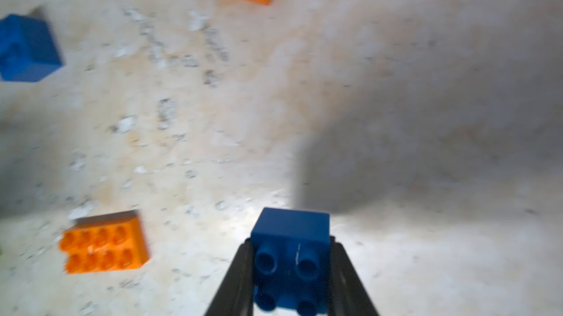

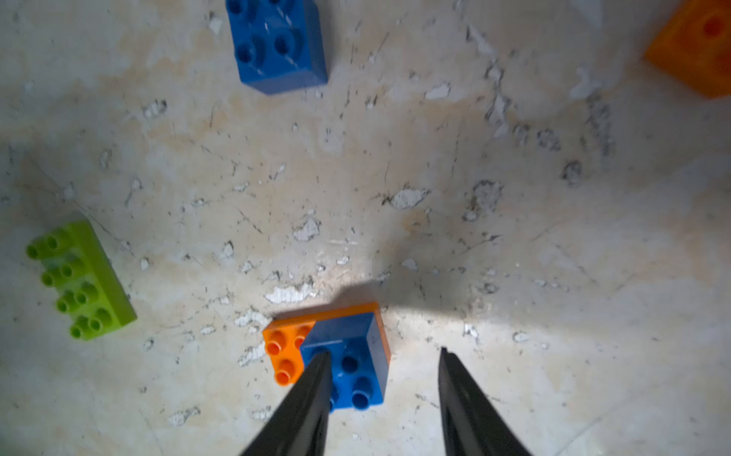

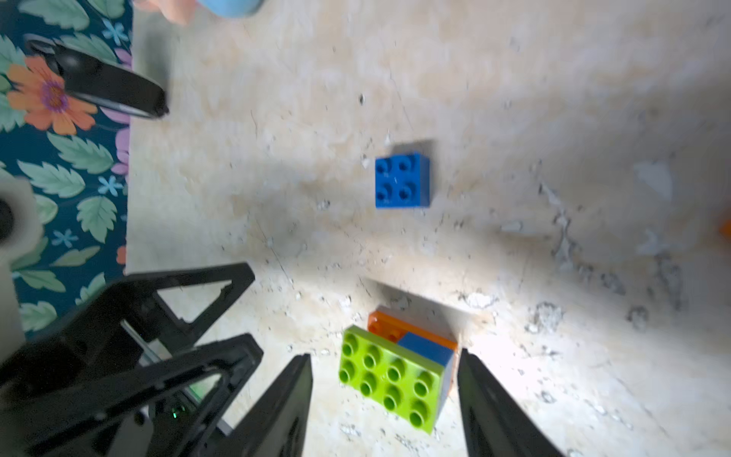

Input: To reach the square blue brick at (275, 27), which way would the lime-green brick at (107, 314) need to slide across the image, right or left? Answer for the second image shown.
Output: Right.
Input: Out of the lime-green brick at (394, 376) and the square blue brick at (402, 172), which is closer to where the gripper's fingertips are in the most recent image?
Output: The lime-green brick.
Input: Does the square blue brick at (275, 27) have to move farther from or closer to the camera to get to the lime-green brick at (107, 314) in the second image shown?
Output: Farther.
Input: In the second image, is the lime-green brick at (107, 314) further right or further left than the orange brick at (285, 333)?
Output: Left.
